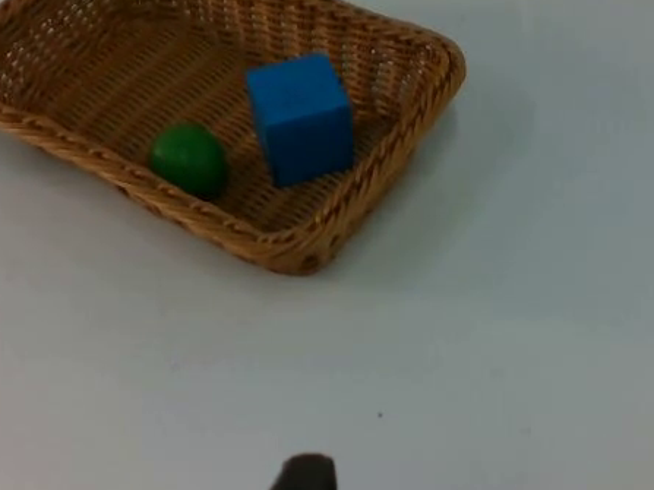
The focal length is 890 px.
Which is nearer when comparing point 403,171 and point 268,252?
point 268,252

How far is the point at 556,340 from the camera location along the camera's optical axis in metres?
0.467

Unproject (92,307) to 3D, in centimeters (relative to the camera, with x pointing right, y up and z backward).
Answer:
(-13.1, -3.6, -50.9)

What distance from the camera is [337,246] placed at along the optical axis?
49.9cm

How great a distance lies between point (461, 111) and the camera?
59.1cm

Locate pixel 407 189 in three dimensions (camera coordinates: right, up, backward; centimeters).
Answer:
(5.0, 3.4, -54.8)

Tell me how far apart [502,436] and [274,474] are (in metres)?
0.113

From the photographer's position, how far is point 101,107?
60.0cm

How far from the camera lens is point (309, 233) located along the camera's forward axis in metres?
0.446

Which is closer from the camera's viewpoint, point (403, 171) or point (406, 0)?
point (403, 171)

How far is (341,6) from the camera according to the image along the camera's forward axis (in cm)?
56.5

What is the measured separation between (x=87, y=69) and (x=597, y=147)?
345 millimetres

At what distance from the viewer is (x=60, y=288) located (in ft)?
1.706

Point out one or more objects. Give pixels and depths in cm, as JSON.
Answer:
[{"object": "blue cube", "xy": [300, 119], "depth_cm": 50.0}, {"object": "basket", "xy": [294, 246], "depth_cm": 44.3}]

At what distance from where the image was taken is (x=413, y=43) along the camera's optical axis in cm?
54.0

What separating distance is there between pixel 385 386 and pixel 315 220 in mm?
94

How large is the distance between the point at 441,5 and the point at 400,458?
0.373 metres

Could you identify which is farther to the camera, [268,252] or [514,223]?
[514,223]
